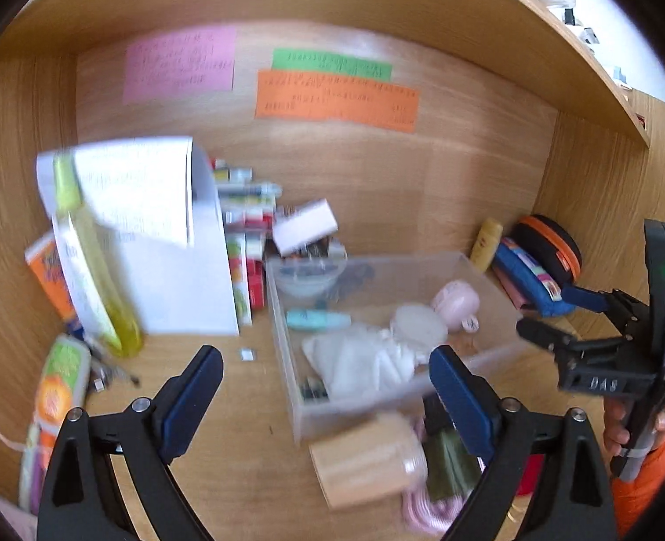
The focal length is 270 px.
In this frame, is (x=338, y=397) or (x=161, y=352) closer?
(x=338, y=397)

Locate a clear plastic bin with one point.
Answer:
(291, 385)

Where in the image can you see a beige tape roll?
(365, 464)

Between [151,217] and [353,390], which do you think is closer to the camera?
[151,217]

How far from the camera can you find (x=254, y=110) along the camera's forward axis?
27.2cm

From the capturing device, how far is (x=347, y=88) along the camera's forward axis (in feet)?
0.904

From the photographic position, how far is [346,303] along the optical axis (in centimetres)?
33.6

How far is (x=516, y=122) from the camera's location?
32.8 centimetres

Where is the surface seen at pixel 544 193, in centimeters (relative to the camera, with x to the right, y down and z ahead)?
(42.0, -15.4, 39.7)

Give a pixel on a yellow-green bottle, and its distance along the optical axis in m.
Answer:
[97, 271], 0.176 m

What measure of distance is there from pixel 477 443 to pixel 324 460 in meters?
0.116

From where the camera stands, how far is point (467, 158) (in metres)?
0.360

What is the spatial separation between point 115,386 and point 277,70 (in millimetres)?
391

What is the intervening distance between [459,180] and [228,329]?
1.286ft

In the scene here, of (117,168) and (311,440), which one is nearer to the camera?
(117,168)

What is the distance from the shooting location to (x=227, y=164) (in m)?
0.285

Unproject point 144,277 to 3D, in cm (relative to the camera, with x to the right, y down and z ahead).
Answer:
(-19.0, 0.6, 22.6)

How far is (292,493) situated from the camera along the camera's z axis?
0.507 feet

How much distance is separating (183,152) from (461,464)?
0.867 ft

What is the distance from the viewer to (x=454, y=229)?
0.433 metres

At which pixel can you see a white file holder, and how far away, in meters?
(180, 262), 0.226 meters
